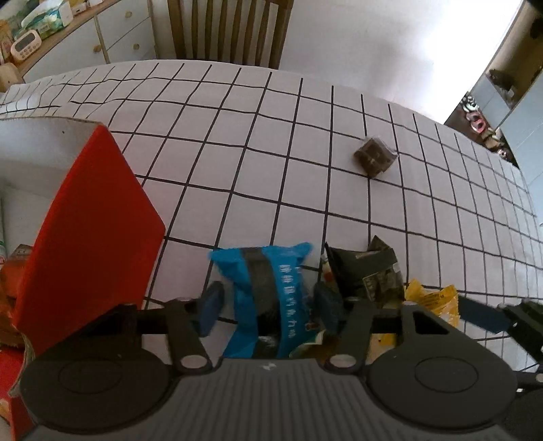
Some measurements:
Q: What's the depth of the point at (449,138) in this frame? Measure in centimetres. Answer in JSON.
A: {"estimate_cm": 25.6}
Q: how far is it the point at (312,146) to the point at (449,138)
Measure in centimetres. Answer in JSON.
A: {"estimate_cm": 20.6}
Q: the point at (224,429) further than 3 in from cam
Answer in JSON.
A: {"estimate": false}
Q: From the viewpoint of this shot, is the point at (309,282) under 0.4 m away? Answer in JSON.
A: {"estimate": true}
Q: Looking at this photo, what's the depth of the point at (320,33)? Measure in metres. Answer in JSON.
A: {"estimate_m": 0.657}
